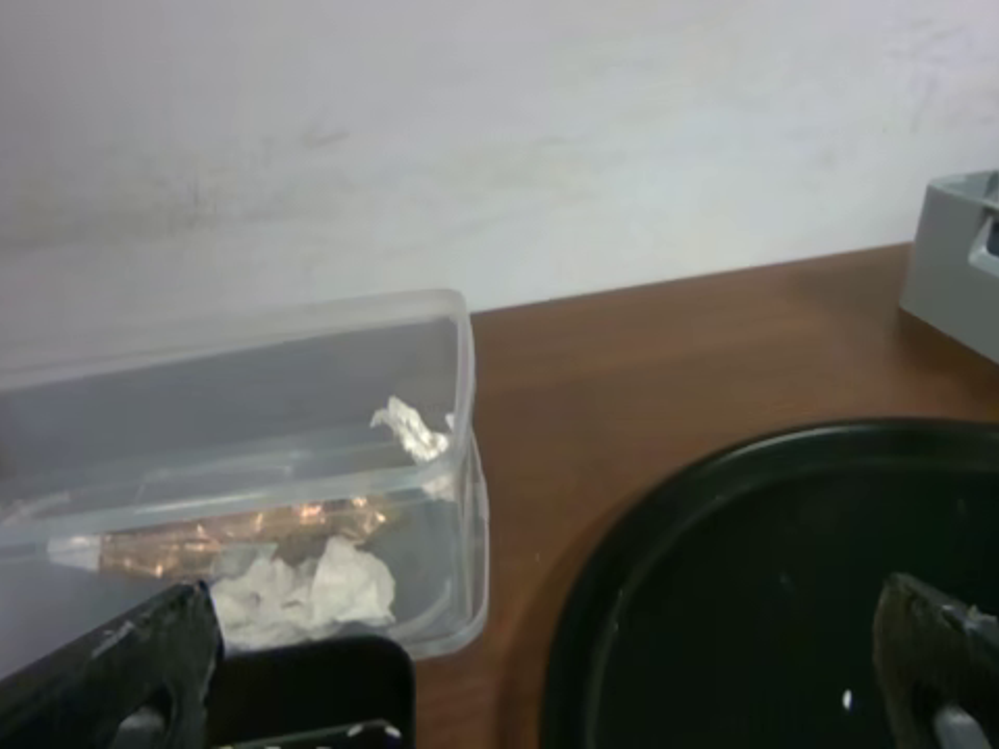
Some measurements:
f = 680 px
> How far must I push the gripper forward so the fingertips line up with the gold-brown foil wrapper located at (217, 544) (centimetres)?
19.0 cm
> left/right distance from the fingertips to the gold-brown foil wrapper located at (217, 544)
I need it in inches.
Left by 6.5 in
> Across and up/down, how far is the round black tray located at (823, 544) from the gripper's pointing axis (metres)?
Right by 0.136 m, down by 0.151 m
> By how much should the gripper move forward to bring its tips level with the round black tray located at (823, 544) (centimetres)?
19.5 cm
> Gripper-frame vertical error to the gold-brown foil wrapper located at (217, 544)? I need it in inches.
Down by 5.8 in
